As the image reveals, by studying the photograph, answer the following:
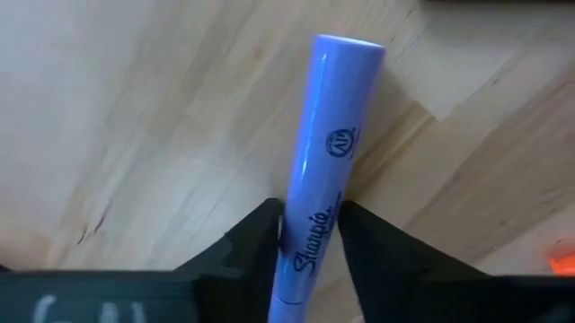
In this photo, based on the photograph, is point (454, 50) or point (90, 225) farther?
point (90, 225)

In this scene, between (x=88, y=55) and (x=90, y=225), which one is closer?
(x=88, y=55)

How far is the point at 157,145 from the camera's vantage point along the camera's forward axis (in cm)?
8.5

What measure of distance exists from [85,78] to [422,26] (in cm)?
8.5

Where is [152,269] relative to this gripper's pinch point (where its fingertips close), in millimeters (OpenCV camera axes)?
(-64, 22, 4)

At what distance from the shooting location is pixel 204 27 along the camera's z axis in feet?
0.223

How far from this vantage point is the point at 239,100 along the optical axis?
7.6 centimetres

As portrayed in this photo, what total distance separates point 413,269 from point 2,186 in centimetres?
13.2

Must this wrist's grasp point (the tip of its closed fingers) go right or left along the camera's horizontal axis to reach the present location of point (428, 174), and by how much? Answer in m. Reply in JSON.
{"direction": "right", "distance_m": 0.029}

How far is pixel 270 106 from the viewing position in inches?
2.99

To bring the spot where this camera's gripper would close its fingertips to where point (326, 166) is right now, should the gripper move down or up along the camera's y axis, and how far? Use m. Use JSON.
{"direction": "up", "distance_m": 0.019}

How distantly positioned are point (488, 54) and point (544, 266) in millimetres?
75

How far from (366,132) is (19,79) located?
3.77 inches

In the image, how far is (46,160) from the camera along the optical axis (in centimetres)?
9.2

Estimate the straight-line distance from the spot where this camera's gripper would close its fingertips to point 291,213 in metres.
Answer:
0.031

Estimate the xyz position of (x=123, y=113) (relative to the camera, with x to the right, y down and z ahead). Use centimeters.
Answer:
(-4.7, -1.4, 8.1)

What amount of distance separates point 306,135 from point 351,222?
3.4cm

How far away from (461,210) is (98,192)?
11.6 centimetres

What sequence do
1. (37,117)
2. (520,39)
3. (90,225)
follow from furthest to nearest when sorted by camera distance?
(90,225) > (37,117) > (520,39)

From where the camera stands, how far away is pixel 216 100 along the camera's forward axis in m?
0.077

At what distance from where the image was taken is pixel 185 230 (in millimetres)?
101

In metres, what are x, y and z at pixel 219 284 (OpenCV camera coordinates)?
(-0.009, 0.015, 0.037)

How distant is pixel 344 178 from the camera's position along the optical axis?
0.074 meters

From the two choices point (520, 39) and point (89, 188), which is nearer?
point (520, 39)

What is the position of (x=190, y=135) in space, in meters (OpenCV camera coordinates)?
(-0.028, -0.008, 0.082)

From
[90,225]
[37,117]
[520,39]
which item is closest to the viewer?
[520,39]

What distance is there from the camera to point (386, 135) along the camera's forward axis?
0.253 feet
